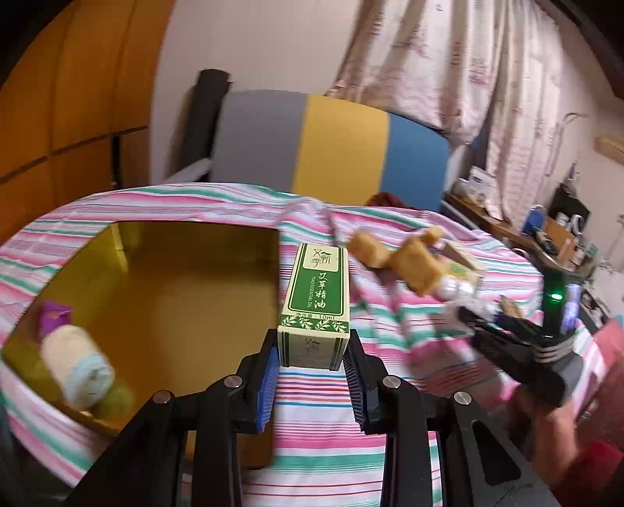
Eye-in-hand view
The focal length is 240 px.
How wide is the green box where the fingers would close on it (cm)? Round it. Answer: 3
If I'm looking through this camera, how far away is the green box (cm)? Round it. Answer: 10
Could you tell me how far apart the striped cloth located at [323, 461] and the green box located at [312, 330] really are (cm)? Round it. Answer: 12
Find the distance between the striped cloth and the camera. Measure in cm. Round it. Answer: 13
